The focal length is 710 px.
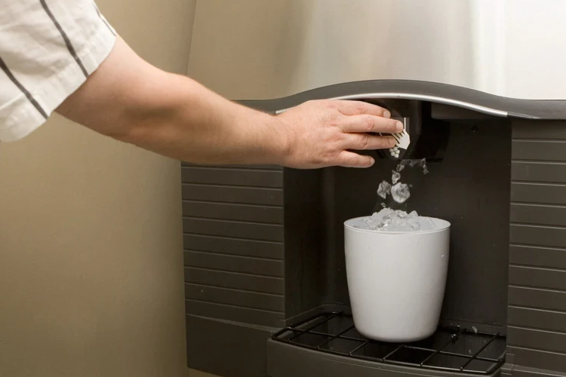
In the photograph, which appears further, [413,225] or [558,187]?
[413,225]

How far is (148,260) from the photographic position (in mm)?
1179

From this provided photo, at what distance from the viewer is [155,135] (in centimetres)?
64

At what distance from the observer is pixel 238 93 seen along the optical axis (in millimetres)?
989

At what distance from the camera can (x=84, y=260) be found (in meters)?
1.08

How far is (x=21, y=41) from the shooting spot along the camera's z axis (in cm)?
53

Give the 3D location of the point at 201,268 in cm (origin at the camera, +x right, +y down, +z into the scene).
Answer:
(-12, 12, 106)

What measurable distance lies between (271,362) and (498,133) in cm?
43

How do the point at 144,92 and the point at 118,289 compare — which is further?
the point at 118,289

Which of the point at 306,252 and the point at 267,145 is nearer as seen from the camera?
the point at 267,145

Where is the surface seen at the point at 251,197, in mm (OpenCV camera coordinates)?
(-44, 12, 990)

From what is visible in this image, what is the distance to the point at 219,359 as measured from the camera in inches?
41.6

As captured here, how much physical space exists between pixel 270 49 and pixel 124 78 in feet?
1.30

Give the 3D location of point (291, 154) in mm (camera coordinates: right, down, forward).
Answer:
(10, -39, 816)

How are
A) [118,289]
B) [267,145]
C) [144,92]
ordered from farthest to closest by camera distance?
[118,289] > [267,145] > [144,92]

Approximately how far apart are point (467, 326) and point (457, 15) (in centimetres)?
42

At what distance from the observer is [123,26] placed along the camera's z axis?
3.56 ft

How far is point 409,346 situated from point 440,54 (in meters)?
0.38

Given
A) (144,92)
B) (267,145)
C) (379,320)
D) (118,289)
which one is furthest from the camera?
(118,289)

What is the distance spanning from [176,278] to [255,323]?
272 millimetres

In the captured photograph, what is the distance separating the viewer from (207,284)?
1.05 meters

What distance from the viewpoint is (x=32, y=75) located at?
537 millimetres
